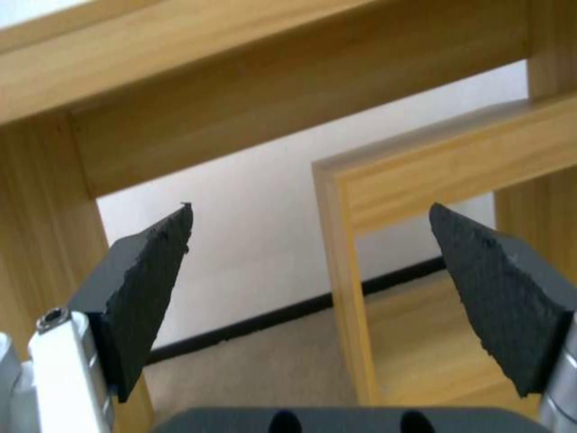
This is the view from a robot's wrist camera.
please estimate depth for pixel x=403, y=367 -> approximately 65.6 cm
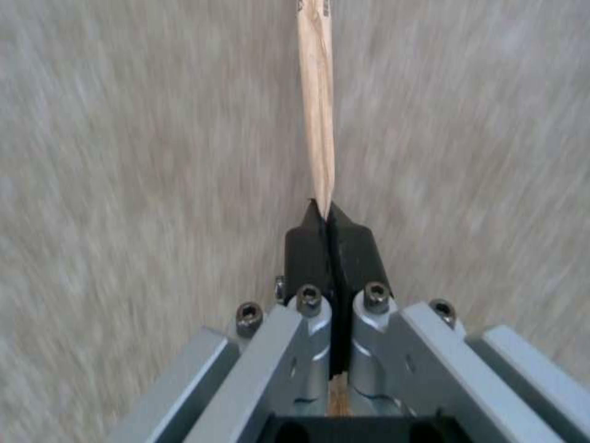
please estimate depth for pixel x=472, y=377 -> approximately 6.1 cm
